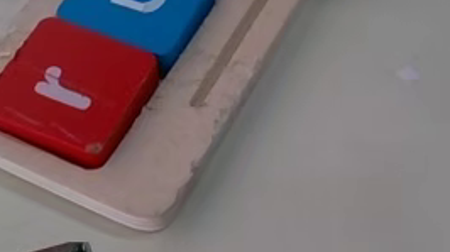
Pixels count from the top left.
The red square block located at (70, 95) and the wooden tray located at (142, 185) are 27 millimeters apart.
Side to side, the width of the red square block located at (70, 95) is about 33 millimeters.
